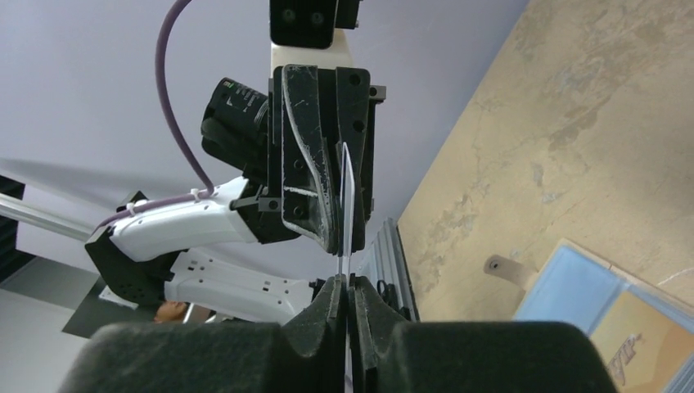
**Where along the depth axis is point (65, 178), counting from the camera?
a) 117.3 cm
b) 79.5 cm**
b)

**Determine whether point (518, 235) is positioned at a distance of less than 20 cm from the camera.
a) No
b) Yes**
a)

**Determine whether point (290, 42) is positioned at a distance of less than 20 cm from the camera.
a) Yes
b) No**
b)

**How far is point (25, 313) from me, looking through this camera?
a) 488.0 cm
b) 254.9 cm**
b)

**What is the direct line distance between point (518, 235) and point (34, 346)?
a) 81.4 cm
b) 333.1 cm
c) 208.2 cm
d) 130.2 cm**
b)

**the depth at point (34, 346)?
a) 158.4 cm
b) 102.0 cm
c) 246.2 cm**
c)

**Please estimate how far point (610, 223) lies from point (9, 232).
a) 216.0 cm
b) 351.5 cm
c) 572.0 cm
d) 132.8 cm**
b)

